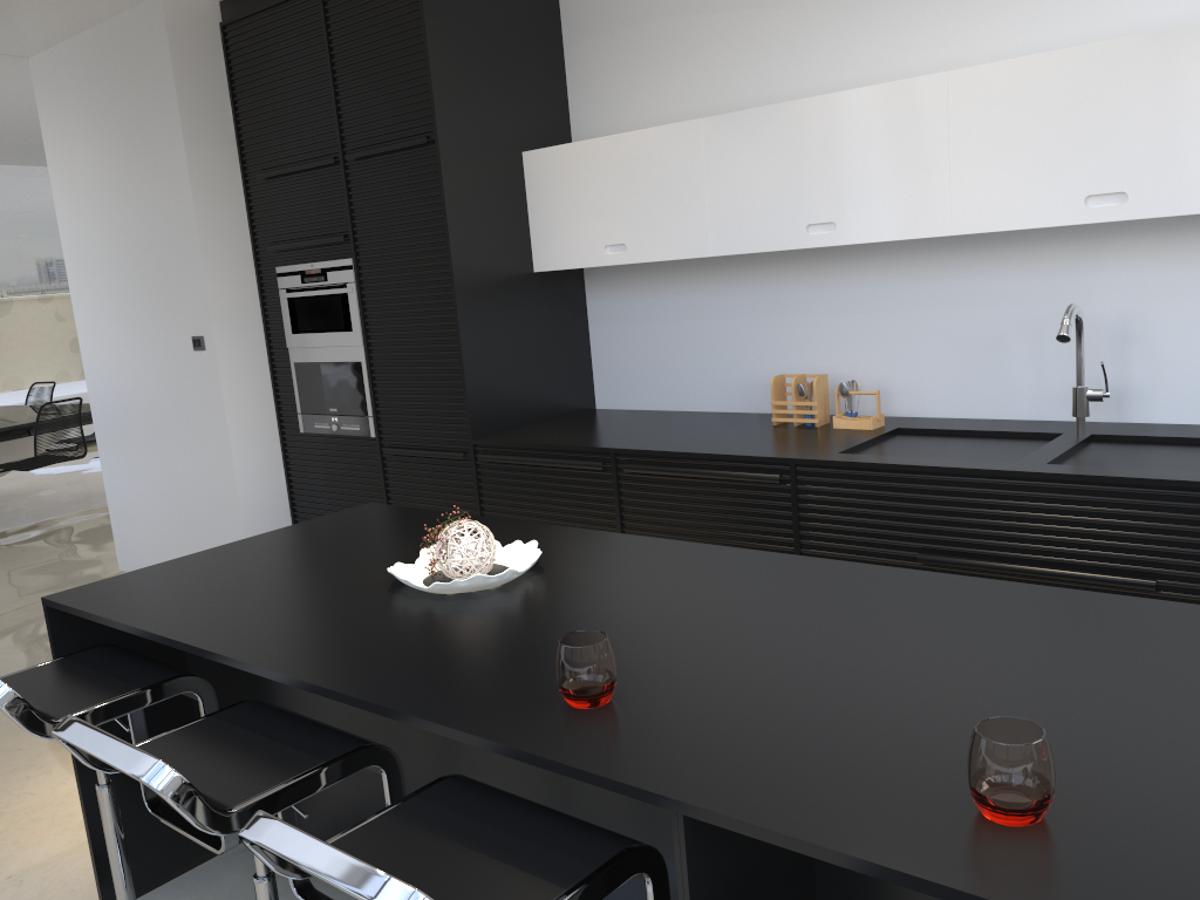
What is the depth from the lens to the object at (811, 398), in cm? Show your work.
Opposite edges: (811, 379), (812, 427)
True size across the view ≈ 18.1 cm
Apparent size = √((812 - 811)² + (427 - 379)²) = 48 px
Focal length ≈ 1040 px
Depth = focal length × true size / apparent size = 1040 × 18.1 / 48 = 392.2 cm
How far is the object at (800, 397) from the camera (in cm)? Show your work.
Opposite edges: (770, 402), (829, 402)
True size across the view ≈ 22.5 cm
Apparent size = 829 - 770 = 59 px
Depth = focal length × true size / apparent size = 1040 × 22.5 / 59 = 396.6 cm
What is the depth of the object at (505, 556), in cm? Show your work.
Opposite edges: (387, 571), (542, 553)
True size across the view ≈ 35.7 cm
Apparent size = √((542 - 387)² + (571 - 553)²) = 156 px
Depth = focal length × true size / apparent size = 1040 × 35.7 / 156 = 238.0 cm
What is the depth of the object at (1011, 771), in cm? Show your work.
Opposite edges: (1011, 716), (1011, 826)
True size across the view ≈ 12.9 cm
Apparent size = 826 - 716 = 110 px
Depth = focal length × true size / apparent size = 1040 × 12.9 / 110 = 122.0 cm
